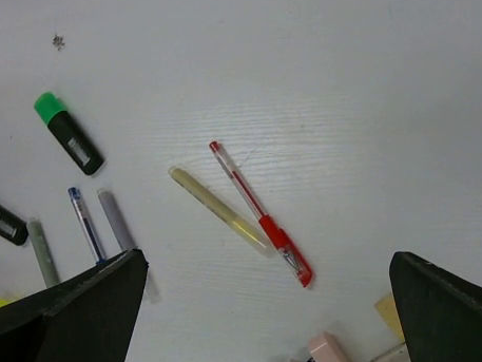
Q: 31cm forward along the gripper axis — would that still leave it short of the grey pen at column 42, row 253? Yes or no?
A: no
Q: How far do the fingertips need to slide left or right to match up with the grey pen at column 42, row 253?
A: About 22.5cm left.
Q: How far is it, along the gripper's heading, from the fingertips to the red pen at column 276, row 234?
A: Around 11.6cm forward.
Q: Tell me the along-axis distance from the gripper's tips to the blue pen at column 75, row 195.
A: 19.1cm along the approach axis.
Q: can u tell if the blue pen at column 75, row 195 is left or right of gripper
A: Going by the photo, left.
